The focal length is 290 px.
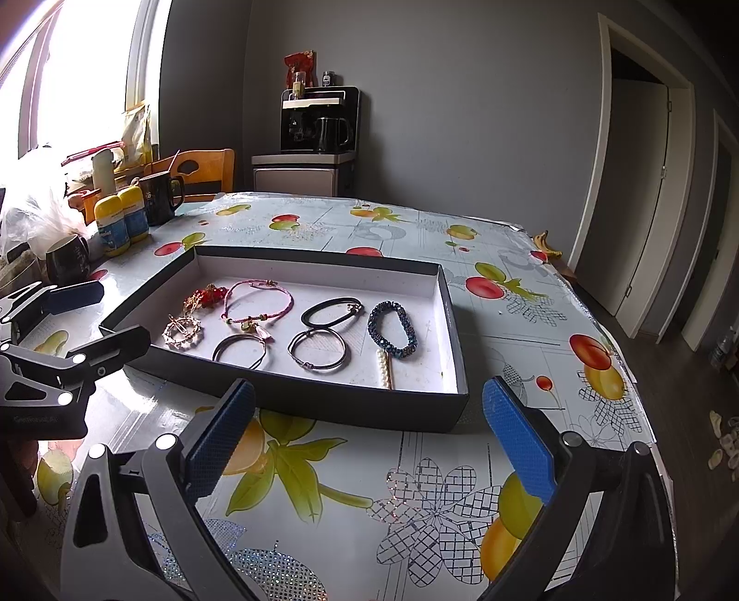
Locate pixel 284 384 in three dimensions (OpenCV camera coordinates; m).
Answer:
(-0.047, 0.047, 0.154)

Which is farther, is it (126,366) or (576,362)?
(576,362)

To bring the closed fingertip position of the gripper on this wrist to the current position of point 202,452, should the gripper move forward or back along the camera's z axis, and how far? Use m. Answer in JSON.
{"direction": "back", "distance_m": 0.069}

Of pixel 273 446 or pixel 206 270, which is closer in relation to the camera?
pixel 273 446

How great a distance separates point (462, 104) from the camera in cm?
106.1

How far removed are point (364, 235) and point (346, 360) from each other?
0.280 m

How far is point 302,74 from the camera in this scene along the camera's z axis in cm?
100.8

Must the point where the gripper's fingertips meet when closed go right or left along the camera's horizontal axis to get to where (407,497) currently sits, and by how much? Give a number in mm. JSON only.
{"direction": "right", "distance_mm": 22}

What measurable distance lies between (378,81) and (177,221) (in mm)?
1164

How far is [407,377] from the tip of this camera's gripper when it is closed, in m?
0.086

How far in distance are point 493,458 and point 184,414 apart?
0.697 ft

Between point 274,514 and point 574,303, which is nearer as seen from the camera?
point 274,514

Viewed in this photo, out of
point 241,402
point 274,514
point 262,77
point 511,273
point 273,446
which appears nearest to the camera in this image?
point 241,402

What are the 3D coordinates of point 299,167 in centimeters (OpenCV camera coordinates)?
(-27.7, -56.0, 105.9)

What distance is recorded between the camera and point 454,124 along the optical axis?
1126 mm

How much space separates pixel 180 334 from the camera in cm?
22.5

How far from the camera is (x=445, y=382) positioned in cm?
19.9

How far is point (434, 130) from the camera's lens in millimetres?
1165

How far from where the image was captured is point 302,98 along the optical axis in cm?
107.6

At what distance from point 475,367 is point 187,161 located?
986mm

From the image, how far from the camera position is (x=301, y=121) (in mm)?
1177

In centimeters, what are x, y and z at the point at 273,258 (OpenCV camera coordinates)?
(-10.2, -4.9, 29.9)

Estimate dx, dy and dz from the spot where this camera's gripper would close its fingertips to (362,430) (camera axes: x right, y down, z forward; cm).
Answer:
(-0.4, 4.5, 4.0)

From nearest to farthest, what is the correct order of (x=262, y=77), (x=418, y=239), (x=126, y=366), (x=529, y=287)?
(x=126, y=366) → (x=529, y=287) → (x=418, y=239) → (x=262, y=77)

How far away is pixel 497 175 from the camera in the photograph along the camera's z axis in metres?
1.212

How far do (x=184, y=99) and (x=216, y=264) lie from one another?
3.907 feet

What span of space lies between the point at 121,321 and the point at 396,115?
139.3 cm
